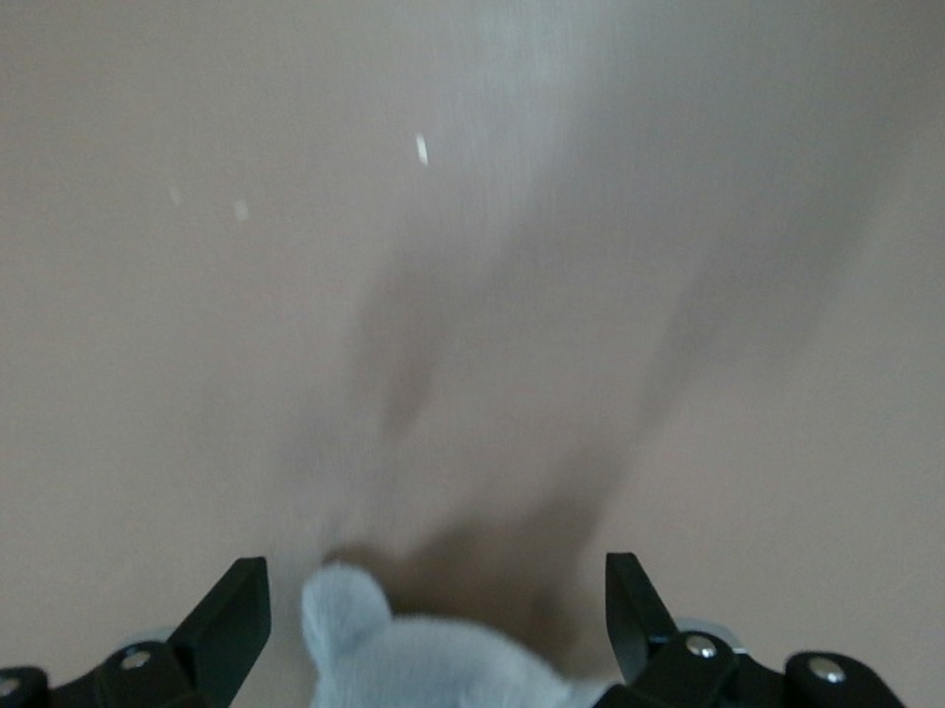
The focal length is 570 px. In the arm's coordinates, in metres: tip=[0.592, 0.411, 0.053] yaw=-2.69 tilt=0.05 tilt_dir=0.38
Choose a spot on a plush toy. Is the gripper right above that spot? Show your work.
Plush toy: at (378, 660)
Spot straight below the gripper: (453, 496)
Offset right in the picture ~ -0.022 m
Offset up in the picture ~ -0.038 m
Picture right, in the arm's axes = (cos(yaw), sin(yaw)) = (cos(-2.69), sin(-2.69)) = (-0.900, -0.436)
Picture up, in the arm's axes = (-sin(yaw), cos(yaw)) = (0.436, -0.900)
Move = offset right * picture right + offset up * picture up = -0.022 * (-0.900, -0.436) + (-0.038) * (0.436, -0.900) = (0.003, 0.044) m
New position = tip + move = (0.592, 0.411) + (0.003, 0.044) = (0.595, 0.455) m
Distance to move = sqrt(0.003**2 + 0.044**2) = 0.044 m
Lined up (within 0.02 m)? 0.044 >= 0.02, so no
